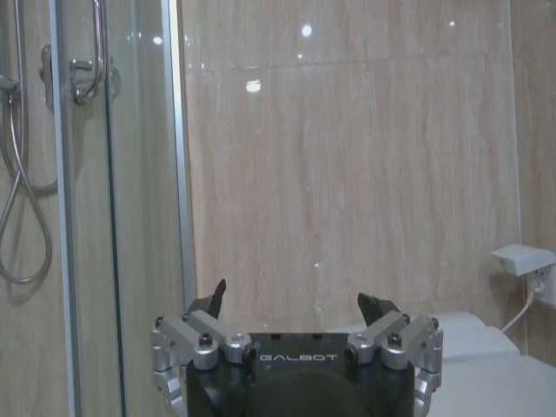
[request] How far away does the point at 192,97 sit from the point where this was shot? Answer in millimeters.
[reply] It's 907 millimeters away.
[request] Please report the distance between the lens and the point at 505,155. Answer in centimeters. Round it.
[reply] I'd say 91 centimeters.
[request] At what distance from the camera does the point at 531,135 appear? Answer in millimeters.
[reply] Looks like 876 millimeters.
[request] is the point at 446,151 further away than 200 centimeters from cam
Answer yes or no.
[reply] no
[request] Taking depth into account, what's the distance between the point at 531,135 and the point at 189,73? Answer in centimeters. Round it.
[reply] Around 110 centimeters.
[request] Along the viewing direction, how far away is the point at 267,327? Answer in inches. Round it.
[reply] The camera is 34 inches from the point at 267,327.
